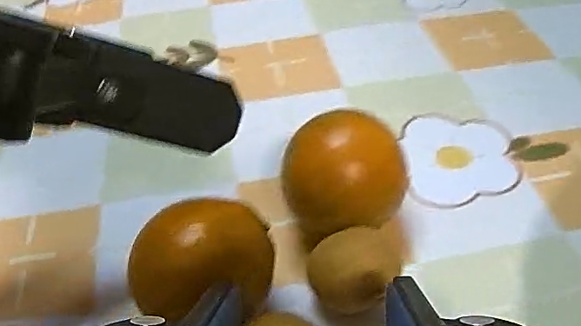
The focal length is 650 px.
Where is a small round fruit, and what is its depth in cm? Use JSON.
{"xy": [200, 244], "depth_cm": 17.2}
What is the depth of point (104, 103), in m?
0.124
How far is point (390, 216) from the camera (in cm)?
21.1
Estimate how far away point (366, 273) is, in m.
0.186
